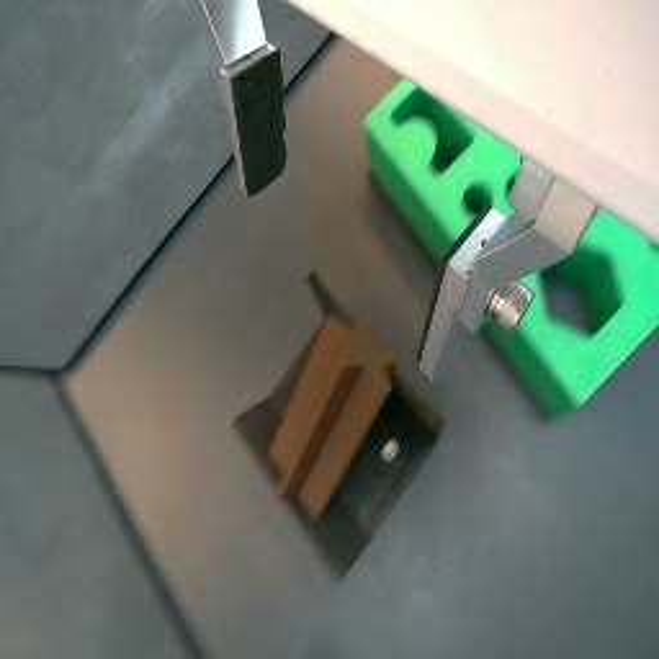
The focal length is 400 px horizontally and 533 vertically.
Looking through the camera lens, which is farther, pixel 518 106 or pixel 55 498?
pixel 55 498

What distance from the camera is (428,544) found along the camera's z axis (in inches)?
11.82

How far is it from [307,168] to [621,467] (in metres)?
0.319

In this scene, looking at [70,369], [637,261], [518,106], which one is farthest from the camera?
[70,369]

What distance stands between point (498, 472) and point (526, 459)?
2.2 centimetres

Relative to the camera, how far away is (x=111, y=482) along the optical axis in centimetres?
36.5

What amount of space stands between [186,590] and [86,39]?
0.370m

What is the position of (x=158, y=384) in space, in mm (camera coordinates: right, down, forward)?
(-154, 39, 377)

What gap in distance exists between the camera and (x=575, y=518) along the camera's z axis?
28.4 centimetres

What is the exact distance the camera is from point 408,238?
35.8cm

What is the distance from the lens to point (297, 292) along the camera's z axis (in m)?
0.368

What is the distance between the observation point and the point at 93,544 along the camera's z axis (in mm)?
328

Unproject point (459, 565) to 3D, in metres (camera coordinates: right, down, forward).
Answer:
(0.101, 0.130, 0.293)

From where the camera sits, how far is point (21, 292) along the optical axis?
14.67 inches

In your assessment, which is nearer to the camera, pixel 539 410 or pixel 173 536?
pixel 539 410

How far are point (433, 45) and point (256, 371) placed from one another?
301 millimetres

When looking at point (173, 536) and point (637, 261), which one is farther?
point (173, 536)

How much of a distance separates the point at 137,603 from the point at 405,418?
23.9 centimetres

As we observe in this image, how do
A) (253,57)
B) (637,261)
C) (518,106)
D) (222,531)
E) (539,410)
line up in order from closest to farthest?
1. (518,106)
2. (253,57)
3. (637,261)
4. (539,410)
5. (222,531)

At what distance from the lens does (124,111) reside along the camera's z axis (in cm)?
37.3

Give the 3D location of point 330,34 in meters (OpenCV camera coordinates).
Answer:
(0.009, -0.237, 0.427)

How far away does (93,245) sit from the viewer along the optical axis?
384 mm

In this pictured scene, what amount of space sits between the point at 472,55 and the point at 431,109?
0.299m
